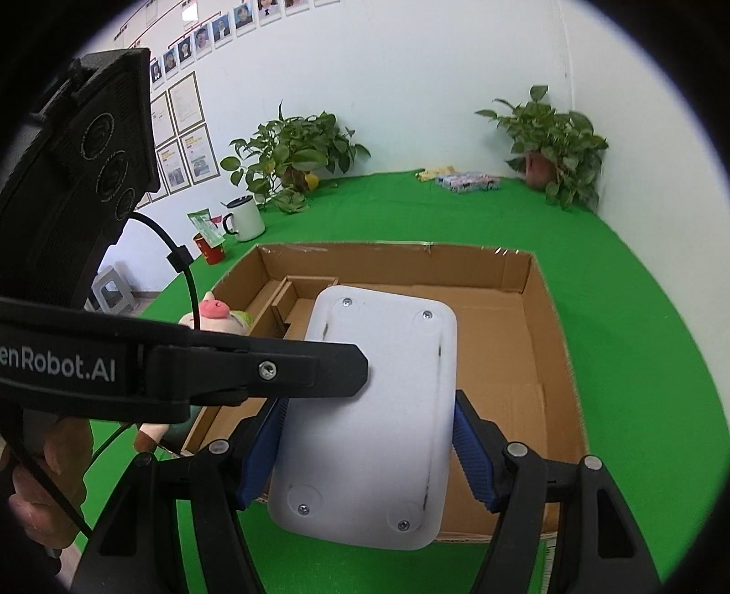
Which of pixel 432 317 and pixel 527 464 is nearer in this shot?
pixel 527 464

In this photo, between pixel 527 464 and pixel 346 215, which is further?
pixel 346 215

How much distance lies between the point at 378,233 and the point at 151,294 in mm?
2423

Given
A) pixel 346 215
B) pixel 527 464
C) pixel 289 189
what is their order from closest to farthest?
1. pixel 527 464
2. pixel 346 215
3. pixel 289 189

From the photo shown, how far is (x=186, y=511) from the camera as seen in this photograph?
203 millimetres

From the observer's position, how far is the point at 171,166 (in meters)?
1.154

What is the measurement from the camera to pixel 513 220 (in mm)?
596

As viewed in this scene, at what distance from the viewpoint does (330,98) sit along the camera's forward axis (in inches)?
33.25

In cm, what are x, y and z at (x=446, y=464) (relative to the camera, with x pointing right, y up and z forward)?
(2.9, -5.3, 9.0)

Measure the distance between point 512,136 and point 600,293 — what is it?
0.618 m

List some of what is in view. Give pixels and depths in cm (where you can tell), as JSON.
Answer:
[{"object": "green cloth", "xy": [639, 366]}, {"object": "open cardboard box", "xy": [543, 320], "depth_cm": 27.7}, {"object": "white mug", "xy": [247, 220], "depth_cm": 66.3}, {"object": "small packet", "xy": [466, 181], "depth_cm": 76.1}, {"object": "red cup", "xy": [208, 251], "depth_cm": 60.2}]

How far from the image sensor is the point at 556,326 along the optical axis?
0.238 m

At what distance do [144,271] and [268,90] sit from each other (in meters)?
1.891

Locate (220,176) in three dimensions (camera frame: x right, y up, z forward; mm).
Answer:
(-756, 728, 1169)

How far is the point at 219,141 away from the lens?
1030mm

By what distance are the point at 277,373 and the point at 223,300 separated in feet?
1.181

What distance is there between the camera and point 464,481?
20.8cm

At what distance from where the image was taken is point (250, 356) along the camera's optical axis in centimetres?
7.0
